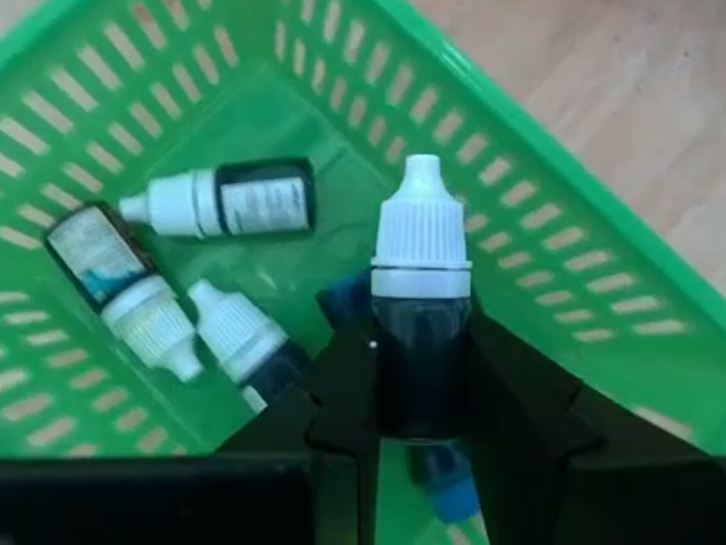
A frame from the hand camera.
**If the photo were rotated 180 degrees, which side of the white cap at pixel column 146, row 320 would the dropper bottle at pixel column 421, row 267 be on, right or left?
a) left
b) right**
a

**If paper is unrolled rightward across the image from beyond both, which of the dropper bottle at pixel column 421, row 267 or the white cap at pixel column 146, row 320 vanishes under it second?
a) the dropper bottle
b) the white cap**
a

